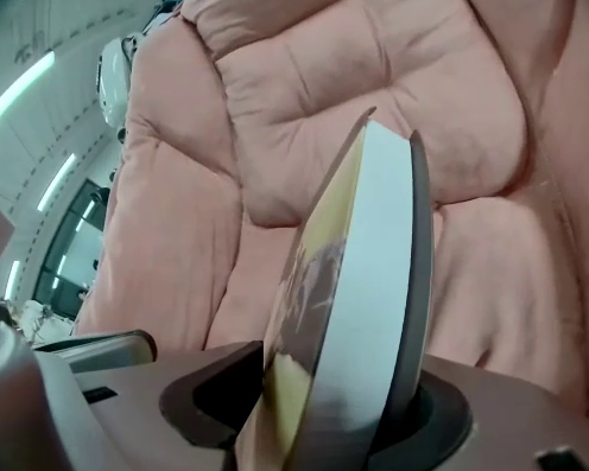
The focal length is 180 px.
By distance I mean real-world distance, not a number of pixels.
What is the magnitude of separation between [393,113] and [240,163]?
207mm

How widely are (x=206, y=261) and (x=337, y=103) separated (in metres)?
0.247

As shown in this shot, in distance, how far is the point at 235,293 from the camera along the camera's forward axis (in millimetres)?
209

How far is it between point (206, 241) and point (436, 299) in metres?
0.259

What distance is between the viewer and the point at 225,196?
0.254 m

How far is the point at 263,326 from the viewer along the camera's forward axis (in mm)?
183

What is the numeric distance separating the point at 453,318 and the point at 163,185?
34.7cm

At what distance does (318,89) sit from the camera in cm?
18.5

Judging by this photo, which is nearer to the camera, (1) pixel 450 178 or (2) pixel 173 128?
(1) pixel 450 178

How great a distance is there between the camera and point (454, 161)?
0.405 feet

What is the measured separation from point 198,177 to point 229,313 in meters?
0.191

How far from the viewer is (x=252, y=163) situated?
9.64 inches

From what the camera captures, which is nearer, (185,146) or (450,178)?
(450,178)

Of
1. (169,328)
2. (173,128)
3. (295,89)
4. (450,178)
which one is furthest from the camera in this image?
(173,128)

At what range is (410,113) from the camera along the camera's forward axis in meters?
0.138

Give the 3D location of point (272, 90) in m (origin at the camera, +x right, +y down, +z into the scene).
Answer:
(-0.030, -0.188, 0.204)

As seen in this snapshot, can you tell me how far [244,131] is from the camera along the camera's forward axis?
23.9 centimetres

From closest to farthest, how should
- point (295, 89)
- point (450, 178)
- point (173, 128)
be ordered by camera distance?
1. point (450, 178)
2. point (295, 89)
3. point (173, 128)

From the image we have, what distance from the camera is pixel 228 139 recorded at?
253mm

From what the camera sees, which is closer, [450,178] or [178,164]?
[450,178]

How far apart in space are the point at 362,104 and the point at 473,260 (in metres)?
0.187

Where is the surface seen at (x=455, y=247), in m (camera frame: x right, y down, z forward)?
(0.141, 0.007, 0.125)

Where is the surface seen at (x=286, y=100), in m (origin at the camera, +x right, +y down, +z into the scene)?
(-0.012, -0.171, 0.204)
